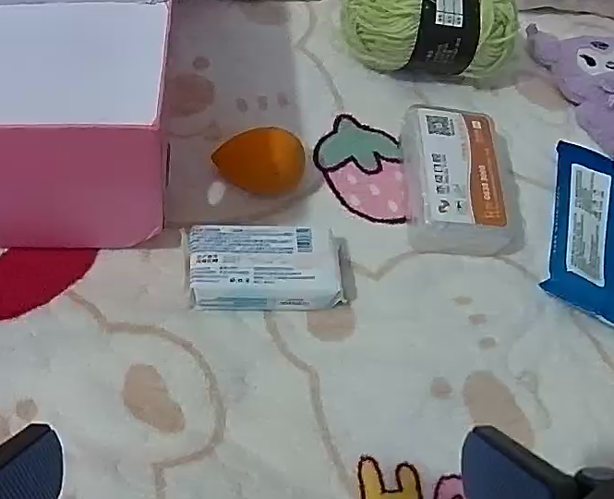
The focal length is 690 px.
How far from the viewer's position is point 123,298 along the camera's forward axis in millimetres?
359

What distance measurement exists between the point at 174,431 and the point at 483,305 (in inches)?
7.37

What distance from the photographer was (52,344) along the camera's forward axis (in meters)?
0.339

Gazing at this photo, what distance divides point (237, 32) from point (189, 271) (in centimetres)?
19.1

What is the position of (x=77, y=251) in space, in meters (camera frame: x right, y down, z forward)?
(-0.127, 0.001, 0.369)

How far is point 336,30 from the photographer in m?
0.478

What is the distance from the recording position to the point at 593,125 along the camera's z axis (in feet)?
1.523

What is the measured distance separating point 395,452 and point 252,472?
7.3 centimetres

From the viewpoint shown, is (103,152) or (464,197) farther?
(464,197)

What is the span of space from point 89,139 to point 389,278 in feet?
0.615

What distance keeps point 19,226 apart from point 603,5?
0.486m

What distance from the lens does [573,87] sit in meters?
0.473

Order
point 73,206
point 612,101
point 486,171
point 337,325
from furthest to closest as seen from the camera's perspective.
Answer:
point 612,101 > point 486,171 > point 337,325 > point 73,206

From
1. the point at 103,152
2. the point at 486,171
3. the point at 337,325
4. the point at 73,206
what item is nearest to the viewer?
the point at 103,152

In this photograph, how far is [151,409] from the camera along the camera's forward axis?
13.04 inches

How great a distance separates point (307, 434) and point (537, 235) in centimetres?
19.7

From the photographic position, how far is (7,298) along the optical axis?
1.137 feet

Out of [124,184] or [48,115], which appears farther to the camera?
[48,115]

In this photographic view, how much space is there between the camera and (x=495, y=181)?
40.4cm

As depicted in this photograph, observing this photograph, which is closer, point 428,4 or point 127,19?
point 428,4

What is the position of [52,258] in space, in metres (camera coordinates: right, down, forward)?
(-0.140, 0.004, 0.364)

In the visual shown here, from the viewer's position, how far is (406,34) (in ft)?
1.379

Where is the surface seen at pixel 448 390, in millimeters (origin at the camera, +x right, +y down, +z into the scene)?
(76, 74, 360)
